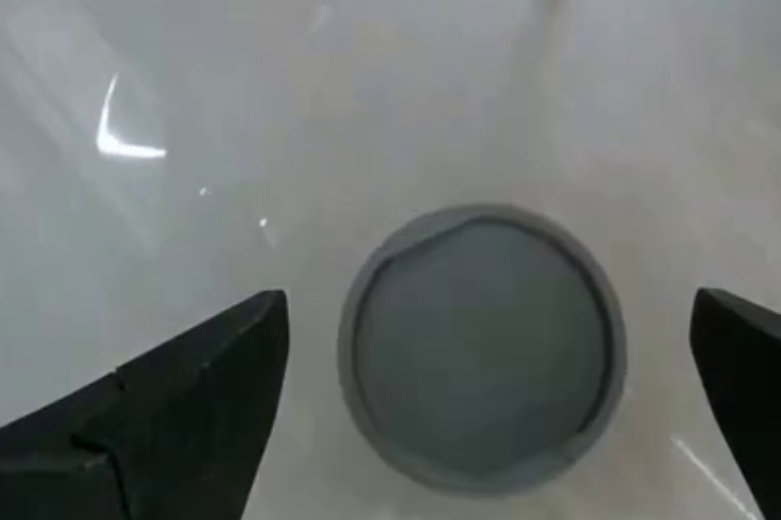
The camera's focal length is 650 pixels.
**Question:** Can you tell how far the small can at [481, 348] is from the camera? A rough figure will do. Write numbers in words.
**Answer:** one hundred forty-eight millimetres

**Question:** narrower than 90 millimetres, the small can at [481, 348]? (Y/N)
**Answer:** Y

